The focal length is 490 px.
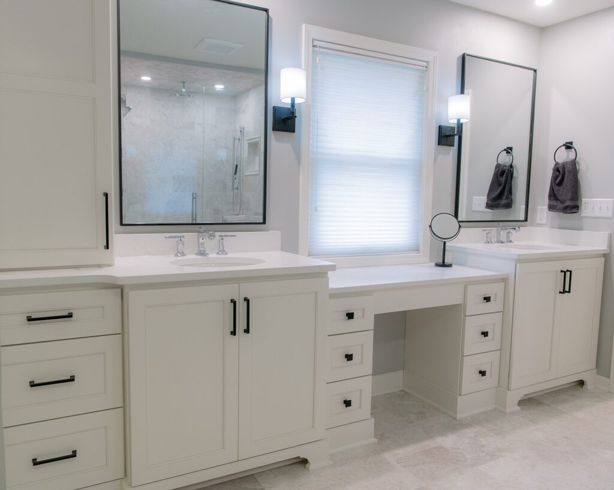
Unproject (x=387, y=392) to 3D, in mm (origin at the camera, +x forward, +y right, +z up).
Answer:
(2949, 489, -893)

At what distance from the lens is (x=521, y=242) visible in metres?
3.36

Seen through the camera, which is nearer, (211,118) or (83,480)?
(83,480)

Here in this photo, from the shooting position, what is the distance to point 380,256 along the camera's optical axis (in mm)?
2838

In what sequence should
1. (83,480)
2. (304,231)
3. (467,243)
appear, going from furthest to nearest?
(467,243) → (304,231) → (83,480)

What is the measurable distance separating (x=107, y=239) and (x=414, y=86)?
1.97 metres

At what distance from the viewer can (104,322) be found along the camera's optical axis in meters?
1.68

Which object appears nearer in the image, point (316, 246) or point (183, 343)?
point (183, 343)

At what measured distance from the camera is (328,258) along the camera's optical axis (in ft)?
8.79

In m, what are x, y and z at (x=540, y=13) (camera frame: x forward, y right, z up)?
(3.13, 1.50, 1.49)

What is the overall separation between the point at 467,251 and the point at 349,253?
74cm

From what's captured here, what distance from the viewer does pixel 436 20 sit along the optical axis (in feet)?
9.56

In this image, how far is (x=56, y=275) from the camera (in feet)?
5.33

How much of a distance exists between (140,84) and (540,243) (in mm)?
2717

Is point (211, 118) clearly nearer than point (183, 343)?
No

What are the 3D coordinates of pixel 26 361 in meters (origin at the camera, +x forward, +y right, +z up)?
(1.57, -0.91, -0.38)

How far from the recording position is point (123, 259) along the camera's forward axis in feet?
6.74

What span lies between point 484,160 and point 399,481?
2.08 meters

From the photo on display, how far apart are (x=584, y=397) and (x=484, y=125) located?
179 centimetres

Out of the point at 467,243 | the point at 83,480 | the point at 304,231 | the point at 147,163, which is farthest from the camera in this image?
the point at 467,243

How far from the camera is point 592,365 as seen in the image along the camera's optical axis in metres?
3.07

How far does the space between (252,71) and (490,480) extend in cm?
211

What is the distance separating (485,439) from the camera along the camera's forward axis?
2.39m
